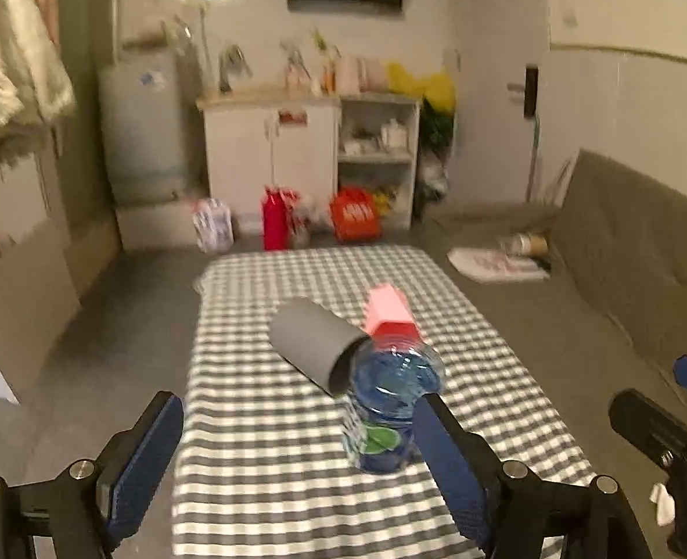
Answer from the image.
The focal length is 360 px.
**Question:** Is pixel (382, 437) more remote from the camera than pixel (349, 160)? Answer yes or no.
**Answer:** no

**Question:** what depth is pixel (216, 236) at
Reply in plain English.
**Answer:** Roughly 72.5 inches.

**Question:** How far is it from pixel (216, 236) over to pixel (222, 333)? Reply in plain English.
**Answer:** That's roughly 60.4 inches.

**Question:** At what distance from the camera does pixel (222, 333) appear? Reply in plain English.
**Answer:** Approximately 17.1 inches.

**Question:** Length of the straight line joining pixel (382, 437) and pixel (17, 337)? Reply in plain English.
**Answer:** About 49.7 inches, straight-line.

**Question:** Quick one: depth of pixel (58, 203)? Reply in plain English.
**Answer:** 45.4 inches or so.

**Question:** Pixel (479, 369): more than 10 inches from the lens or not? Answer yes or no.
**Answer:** yes

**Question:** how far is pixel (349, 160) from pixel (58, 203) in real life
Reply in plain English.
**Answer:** Looks like 63.0 inches.

